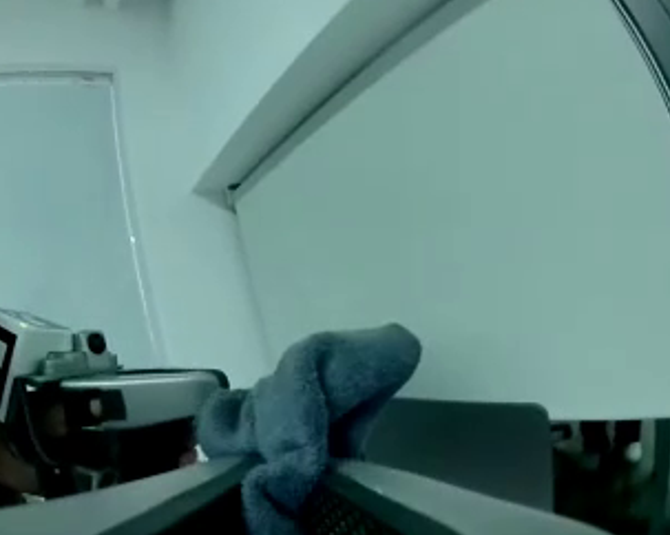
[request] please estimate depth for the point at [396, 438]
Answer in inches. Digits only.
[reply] 22.4
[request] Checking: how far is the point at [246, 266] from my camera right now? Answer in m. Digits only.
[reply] 1.233
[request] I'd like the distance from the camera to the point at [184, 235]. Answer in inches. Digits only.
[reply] 44.7
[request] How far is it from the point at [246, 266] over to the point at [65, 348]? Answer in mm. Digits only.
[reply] 1055
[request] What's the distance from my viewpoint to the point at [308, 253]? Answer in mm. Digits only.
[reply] 973
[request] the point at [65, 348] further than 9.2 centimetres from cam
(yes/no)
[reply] yes
